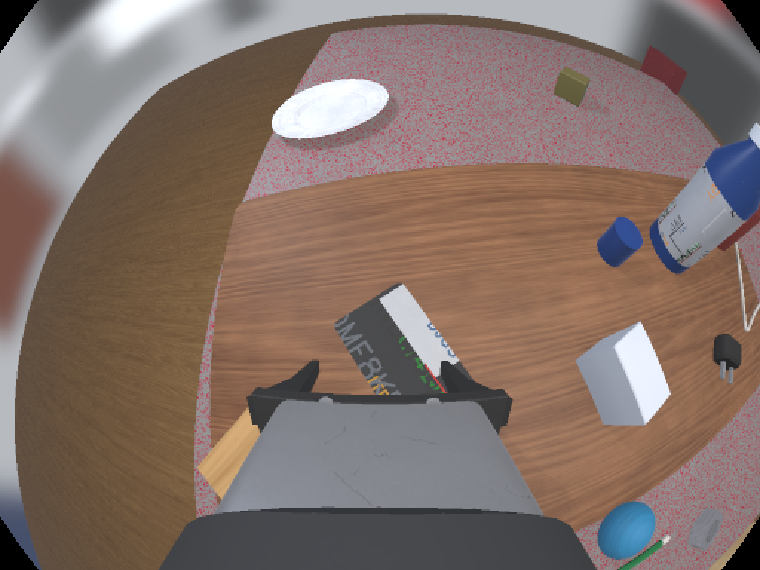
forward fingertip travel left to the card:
1.4 inches
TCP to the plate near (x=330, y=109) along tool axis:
7.4 inches
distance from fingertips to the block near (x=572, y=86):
16.9 inches
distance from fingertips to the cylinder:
7.7 inches
